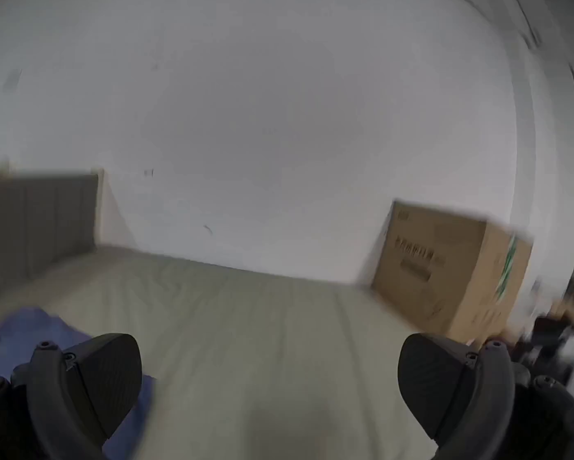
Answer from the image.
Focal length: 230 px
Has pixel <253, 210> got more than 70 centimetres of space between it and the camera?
Yes
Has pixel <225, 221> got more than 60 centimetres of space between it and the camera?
Yes
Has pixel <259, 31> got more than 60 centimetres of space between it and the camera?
Yes
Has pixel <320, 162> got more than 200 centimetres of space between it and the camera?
No
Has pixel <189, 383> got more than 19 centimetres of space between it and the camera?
Yes
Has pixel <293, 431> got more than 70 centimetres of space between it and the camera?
No
